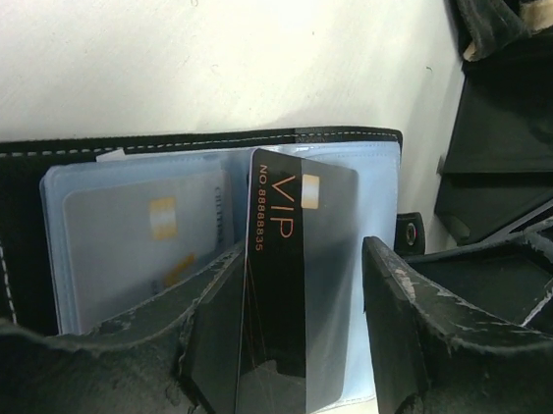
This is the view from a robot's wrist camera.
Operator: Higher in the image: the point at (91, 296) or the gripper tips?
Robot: the gripper tips
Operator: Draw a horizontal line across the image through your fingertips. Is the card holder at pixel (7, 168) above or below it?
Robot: above
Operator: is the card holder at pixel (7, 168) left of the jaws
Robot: yes
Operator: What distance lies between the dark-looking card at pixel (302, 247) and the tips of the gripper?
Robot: 0.8 cm
